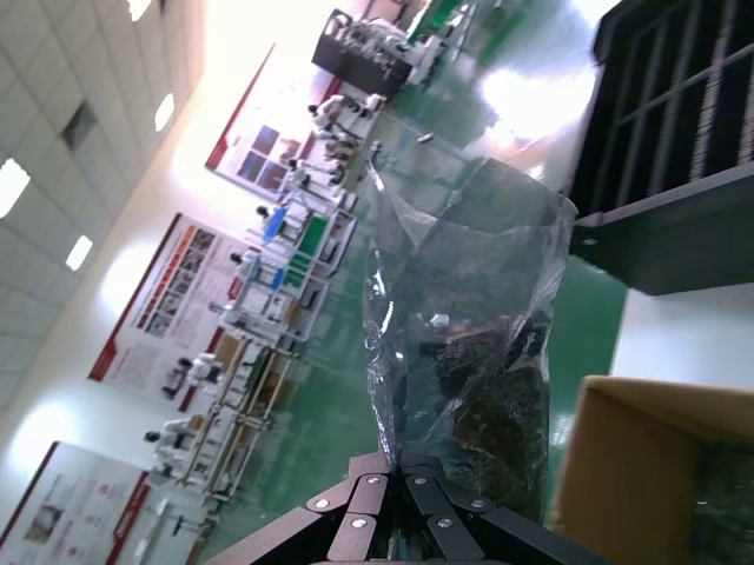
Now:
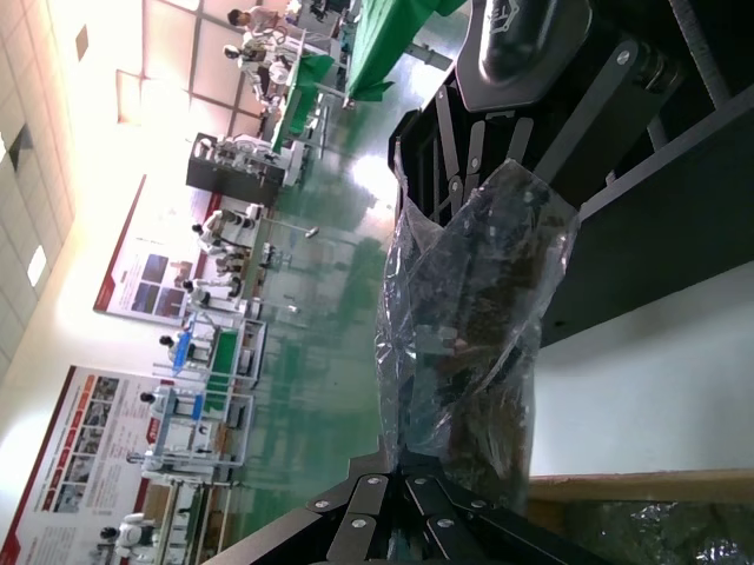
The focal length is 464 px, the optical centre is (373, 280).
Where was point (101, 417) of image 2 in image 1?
[195, 264]
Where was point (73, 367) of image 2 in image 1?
[179, 214]
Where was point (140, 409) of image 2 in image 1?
[228, 267]
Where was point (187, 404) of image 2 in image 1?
[269, 274]
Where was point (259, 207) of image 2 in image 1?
[381, 99]
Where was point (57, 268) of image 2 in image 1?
[180, 119]
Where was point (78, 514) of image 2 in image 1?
[163, 340]
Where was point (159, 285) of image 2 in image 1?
[266, 157]
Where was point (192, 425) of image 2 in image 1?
[269, 294]
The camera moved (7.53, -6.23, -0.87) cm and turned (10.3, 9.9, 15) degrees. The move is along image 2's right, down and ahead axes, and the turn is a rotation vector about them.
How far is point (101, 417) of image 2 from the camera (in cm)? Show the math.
In image 1: (195, 264)
Lens distortion: small
Without the rotation = (195, 264) rotated by (-10.3, -9.9, -15) degrees = (105, 413)
Parallax in x = 105 − 101 = 4 px, too small to triangulate
Estimated depth ≈ 638.0 cm
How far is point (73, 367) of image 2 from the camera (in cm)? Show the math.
In image 1: (179, 214)
Lens distortion: small
Without the rotation = (179, 214) rotated by (-10.3, -9.9, -15) degrees = (76, 363)
Parallax in y = 363 − 367 = -4 px, too small to triangulate
Estimated depth ≈ 646.9 cm
